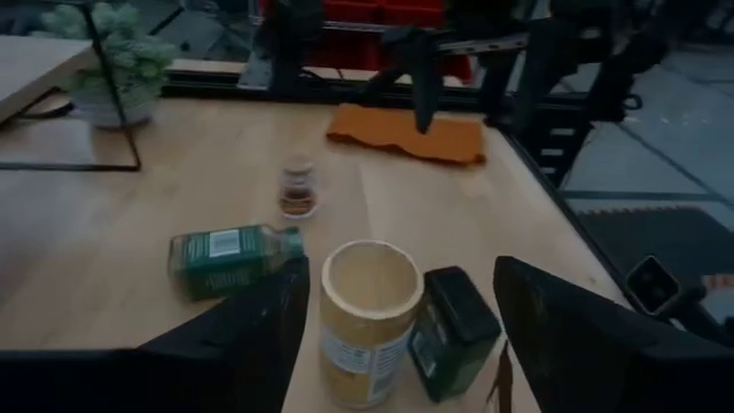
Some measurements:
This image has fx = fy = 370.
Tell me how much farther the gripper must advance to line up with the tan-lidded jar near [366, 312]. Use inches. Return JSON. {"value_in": 2.5}
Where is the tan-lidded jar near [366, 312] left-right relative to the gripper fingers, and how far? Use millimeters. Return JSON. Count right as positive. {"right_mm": -12}
